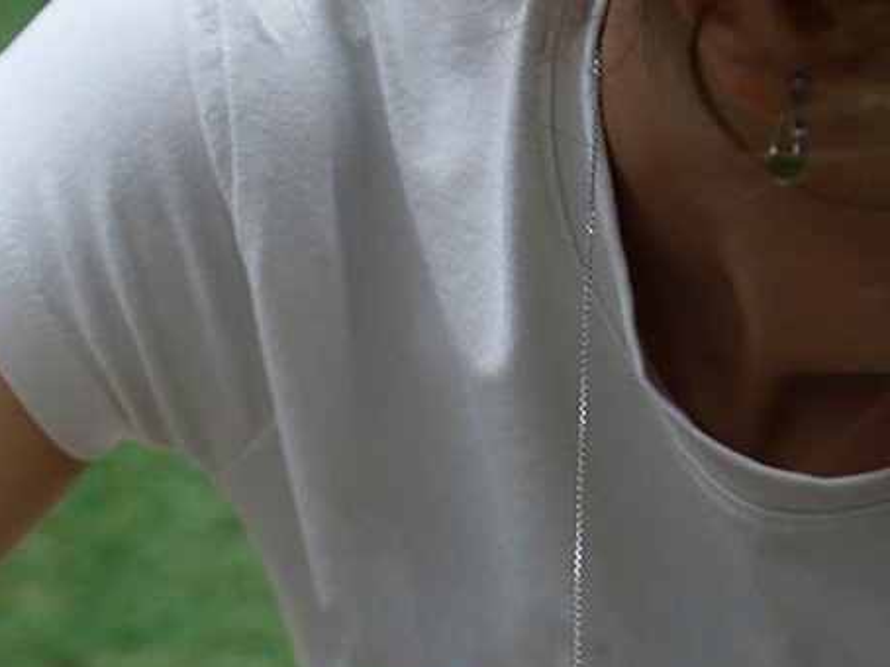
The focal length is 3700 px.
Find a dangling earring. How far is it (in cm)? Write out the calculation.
Location: (791, 138)
Edge pixels: (783, 183), (802, 77)
Apparent size = sqrt((802 - 783)^2 + (183 - 77)^2) = 108 px
Actual size ≈ 1.9 cm
Distance from the camera = focal length * actual size / apparent size = 3700 * 1.9 / 108 = 65.1 cm
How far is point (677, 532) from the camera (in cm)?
72.5
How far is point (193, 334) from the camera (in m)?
0.768
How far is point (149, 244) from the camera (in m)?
0.753
